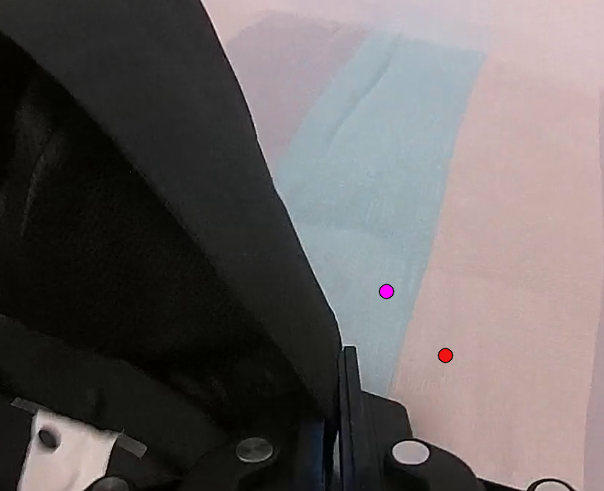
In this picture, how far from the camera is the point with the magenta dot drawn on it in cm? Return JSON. {"result_cm": 31.6}
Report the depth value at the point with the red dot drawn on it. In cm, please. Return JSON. {"result_cm": 28.7}
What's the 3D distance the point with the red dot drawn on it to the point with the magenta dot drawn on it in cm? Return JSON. {"result_cm": 6.1}
